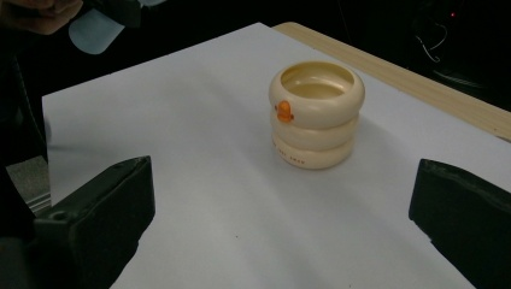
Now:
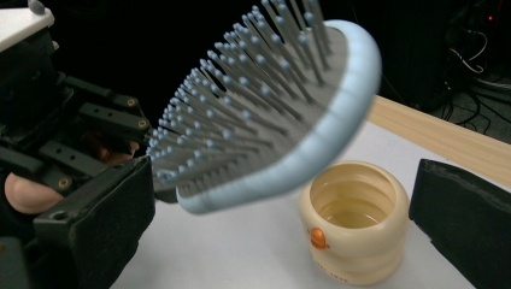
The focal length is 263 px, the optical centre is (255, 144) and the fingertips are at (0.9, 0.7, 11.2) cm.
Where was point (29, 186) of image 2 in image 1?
out of view
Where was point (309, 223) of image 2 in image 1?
[277, 98]
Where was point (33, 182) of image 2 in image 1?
out of view
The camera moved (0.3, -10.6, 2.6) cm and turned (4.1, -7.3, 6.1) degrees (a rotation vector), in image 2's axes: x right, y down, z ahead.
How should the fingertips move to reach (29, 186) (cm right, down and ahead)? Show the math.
Same point in image 1: out of view, so can't triangulate
Depth by eye ≈ 15.6 cm
Right of the camera = (x - centre x) * depth / focal length = (29 - 255) * 15.6 / 263 = -13.4 cm
Down from the camera = (y - centre y) * depth / focal length = (186 - 144) * 15.6 / 263 = 2.5 cm
From the fingertips = (right, down, depth) - fingertips = (-13.4, 2.5, 15.6) - (0.9, 0.7, 11.2) = (-14.3, 1.8, 4.4) cm
Between the fingers? no
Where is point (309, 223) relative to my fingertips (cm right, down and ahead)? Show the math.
Same point in image 1: (277, 98)
Lens distortion: small
Corrected for the turn = (277, 98) rotated by (-4.1, 7.3, -6.1) degrees = (307, 113)
Shift in y = 113 - 223 = -110 px
Pixels from centre = 113 - 144 = -31 px
Depth = (focal length * move down - pixels from centre * move ahead) / shift = (263 * (-10.6) - (-31) * 2.6) / (-110) = (-2787.8 - (-80.6)) / (-110) = -2707.2 / (-110) = 24.6 cm
Right of the camera = (x - centre x) * depth / focal length = (309 - 255) * 24.6 / 263 = 5.1 cm
Down from the camera = (y - centre y) * depth / focal length = (223 - 144) * 24.6 / 263 = 7.4 cm
From the fingertips = (right, down, depth) - fingertips = (5.1, 7.4, 24.6) - (0.9, 0.7, 11.2) = (4.2, 6.7, 13.4) cm
Between the fingers? no
